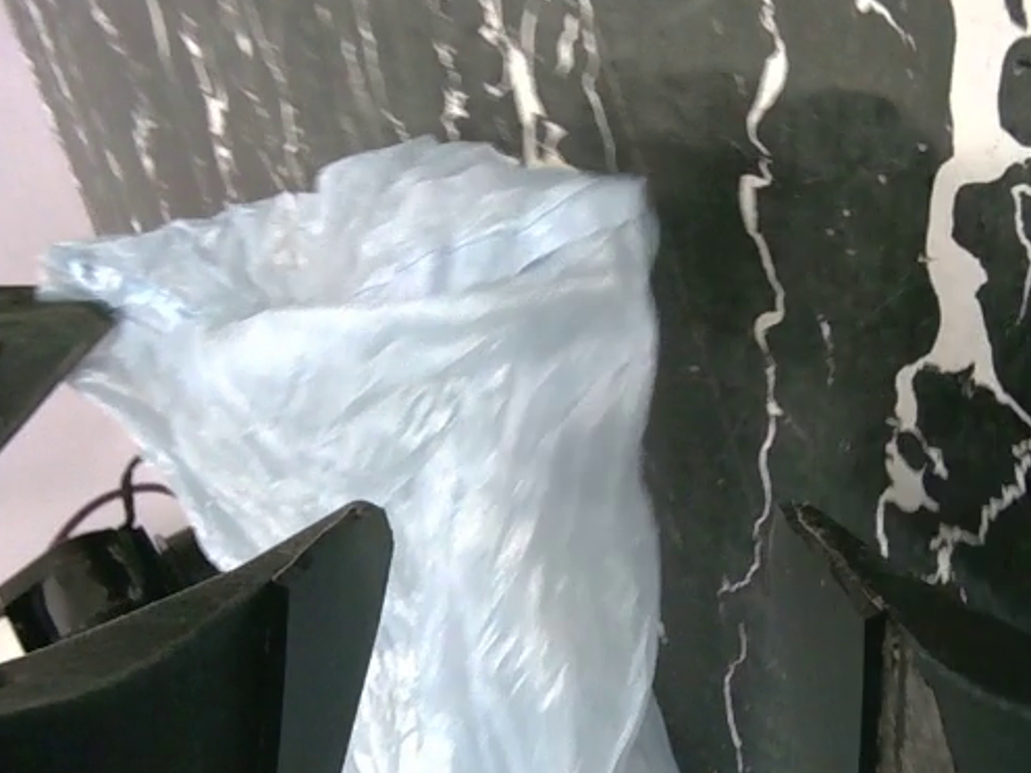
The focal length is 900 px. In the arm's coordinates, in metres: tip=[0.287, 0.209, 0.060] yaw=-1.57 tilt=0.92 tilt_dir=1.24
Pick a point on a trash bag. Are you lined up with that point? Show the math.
Trash bag: at (481, 327)
Going straight down, the gripper lands at: (756, 422)
Offset right in the picture: about -0.046 m
Offset up in the picture: about 0.012 m
Picture right, in the arm's axes = (cos(yaw), sin(yaw)) = (cos(-1.57), sin(-1.57)) = (0.001, -1.000)
Picture up, in the arm's axes = (-sin(yaw), cos(yaw)) = (1.000, 0.001)
Move = offset right * picture right + offset up * picture up = -0.046 * (0.001, -1.000) + 0.012 * (1.000, 0.001) = (0.012, 0.046) m
Target = tip + move = (0.287, 0.209) + (0.012, 0.046) = (0.299, 0.255) m
Distance to move = sqrt(0.012^2 + 0.046^2) = 0.048 m
Lined up (within 0.02 m)? 0.048 >= 0.02, so no
